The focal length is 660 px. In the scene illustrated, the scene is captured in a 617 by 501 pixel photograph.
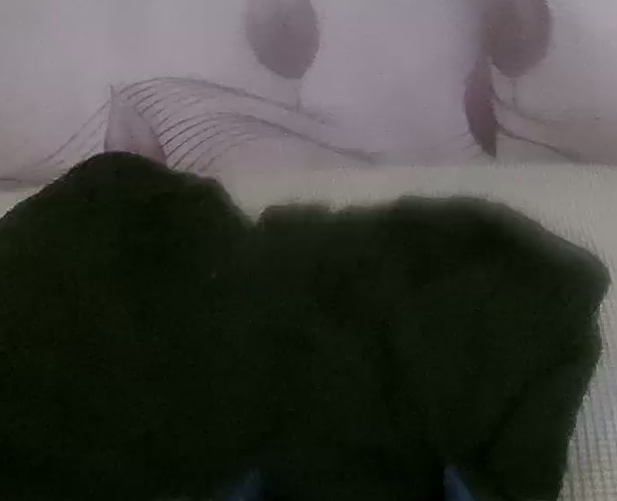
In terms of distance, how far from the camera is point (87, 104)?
504 mm

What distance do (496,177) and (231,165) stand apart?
198 mm

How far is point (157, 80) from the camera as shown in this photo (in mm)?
484

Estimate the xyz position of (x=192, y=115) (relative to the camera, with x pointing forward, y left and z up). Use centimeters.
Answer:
(49.0, 8.7, 10.2)

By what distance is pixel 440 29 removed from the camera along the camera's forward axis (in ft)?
1.357

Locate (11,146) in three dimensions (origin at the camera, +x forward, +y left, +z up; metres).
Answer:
(0.528, 0.254, 0.093)

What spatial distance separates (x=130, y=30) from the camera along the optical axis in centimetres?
47.0

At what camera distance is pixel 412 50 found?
16.72 inches

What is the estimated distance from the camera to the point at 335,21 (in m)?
0.431

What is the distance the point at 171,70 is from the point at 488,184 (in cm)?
24.4

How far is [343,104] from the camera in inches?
17.94

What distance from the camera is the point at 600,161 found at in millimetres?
405

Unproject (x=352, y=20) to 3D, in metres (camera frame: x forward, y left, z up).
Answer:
(0.427, -0.027, 0.153)

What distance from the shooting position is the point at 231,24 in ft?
1.476

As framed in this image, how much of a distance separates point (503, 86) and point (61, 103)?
337 millimetres
